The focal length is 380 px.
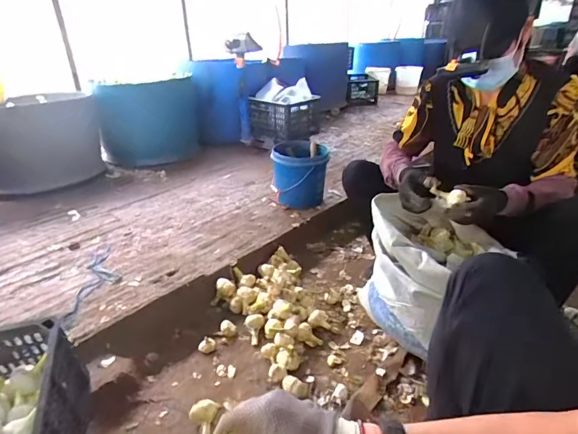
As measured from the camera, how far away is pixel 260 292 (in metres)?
1.188

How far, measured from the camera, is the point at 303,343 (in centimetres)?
107.5

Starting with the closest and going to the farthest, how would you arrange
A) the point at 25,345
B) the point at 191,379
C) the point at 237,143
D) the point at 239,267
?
1. the point at 25,345
2. the point at 191,379
3. the point at 239,267
4. the point at 237,143

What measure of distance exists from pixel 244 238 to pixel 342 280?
40.5cm

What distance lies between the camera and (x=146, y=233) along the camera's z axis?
1.472 meters

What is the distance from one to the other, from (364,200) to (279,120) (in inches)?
47.50

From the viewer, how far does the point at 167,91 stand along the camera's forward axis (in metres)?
2.093

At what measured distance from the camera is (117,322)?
1.024 m

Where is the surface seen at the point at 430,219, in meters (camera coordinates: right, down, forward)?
(0.390, 0.006, 1.040)

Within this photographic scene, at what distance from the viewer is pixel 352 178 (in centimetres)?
112.8

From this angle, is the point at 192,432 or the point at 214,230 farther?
the point at 214,230

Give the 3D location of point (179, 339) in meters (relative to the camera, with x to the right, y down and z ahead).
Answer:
(-0.322, 0.362, 1.116)

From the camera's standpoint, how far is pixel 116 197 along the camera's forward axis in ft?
5.904

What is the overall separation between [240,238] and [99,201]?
0.779 metres

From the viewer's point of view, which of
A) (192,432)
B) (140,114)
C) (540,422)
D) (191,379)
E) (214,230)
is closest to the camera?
(540,422)

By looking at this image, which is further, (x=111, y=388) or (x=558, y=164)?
(x=558, y=164)

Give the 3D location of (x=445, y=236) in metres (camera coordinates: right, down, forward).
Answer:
(0.412, 0.052, 0.995)

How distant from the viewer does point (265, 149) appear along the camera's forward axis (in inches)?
94.03

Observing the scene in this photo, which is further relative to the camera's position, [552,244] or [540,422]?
[552,244]

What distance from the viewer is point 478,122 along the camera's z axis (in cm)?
104.7

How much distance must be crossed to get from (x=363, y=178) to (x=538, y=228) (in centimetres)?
79.1

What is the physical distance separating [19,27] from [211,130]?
1.103 m

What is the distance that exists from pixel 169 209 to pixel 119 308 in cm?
63.5
